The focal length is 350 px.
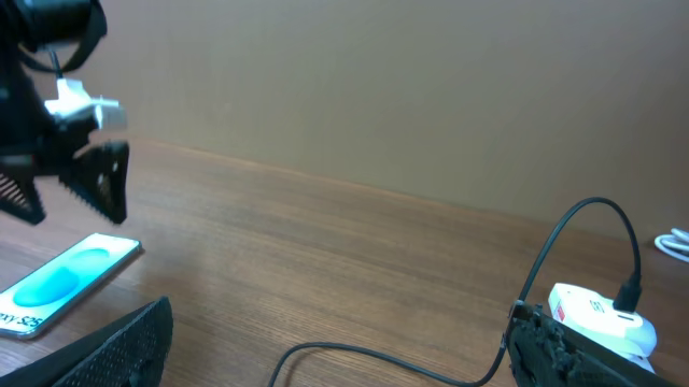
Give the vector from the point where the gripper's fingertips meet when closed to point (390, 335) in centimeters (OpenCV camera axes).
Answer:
(4.6, 9.9, 22.9)

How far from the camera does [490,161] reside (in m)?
0.562

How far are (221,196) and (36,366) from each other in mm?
500

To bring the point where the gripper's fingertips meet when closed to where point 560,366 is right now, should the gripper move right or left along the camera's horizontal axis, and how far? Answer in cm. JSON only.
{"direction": "right", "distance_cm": 4.7}

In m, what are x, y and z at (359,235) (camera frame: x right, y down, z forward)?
(0.024, 0.059, 0.474)

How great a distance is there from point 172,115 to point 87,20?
442mm

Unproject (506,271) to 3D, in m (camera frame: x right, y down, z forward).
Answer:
(0.205, 0.098, 0.431)

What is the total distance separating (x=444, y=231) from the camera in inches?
19.87

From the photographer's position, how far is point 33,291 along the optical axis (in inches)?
12.95

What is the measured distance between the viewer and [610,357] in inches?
2.56

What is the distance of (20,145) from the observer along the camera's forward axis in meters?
0.281

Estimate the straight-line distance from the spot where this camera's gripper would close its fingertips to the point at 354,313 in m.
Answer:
0.266

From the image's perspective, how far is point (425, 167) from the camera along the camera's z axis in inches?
23.50

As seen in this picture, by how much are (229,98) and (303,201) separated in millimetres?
270

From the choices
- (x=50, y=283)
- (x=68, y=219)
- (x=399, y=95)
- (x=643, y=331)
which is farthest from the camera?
(x=399, y=95)

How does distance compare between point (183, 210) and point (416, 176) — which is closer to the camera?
point (183, 210)

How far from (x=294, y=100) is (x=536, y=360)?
592 millimetres

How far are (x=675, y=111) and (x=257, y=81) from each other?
0.627 meters

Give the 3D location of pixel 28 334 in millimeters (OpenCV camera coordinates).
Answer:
(-261, 119, 289)

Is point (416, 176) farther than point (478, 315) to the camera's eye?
Yes

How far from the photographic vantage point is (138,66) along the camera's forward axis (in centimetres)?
69.4

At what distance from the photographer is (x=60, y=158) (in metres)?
0.290

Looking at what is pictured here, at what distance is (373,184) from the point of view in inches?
25.09

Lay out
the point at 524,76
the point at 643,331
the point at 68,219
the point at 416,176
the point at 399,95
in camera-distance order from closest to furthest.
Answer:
the point at 643,331, the point at 68,219, the point at 524,76, the point at 399,95, the point at 416,176

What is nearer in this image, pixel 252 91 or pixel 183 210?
pixel 183 210

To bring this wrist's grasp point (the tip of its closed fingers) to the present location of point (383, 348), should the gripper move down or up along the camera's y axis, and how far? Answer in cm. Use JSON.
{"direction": "down", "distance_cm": 10.5}

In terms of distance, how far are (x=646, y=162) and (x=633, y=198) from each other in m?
0.057
